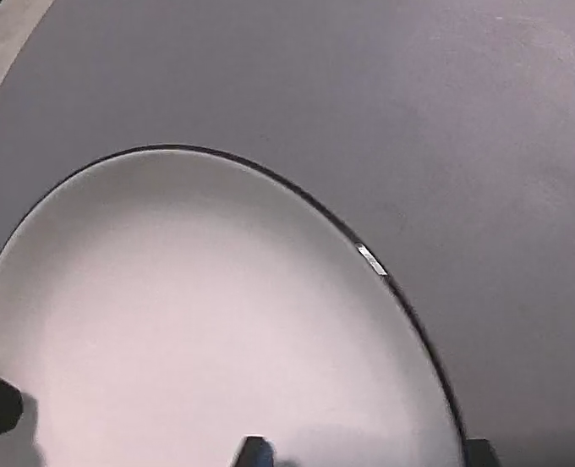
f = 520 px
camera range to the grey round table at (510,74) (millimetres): 121
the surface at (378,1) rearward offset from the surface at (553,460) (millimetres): 39
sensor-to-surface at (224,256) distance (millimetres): 130
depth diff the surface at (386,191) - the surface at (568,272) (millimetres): 23
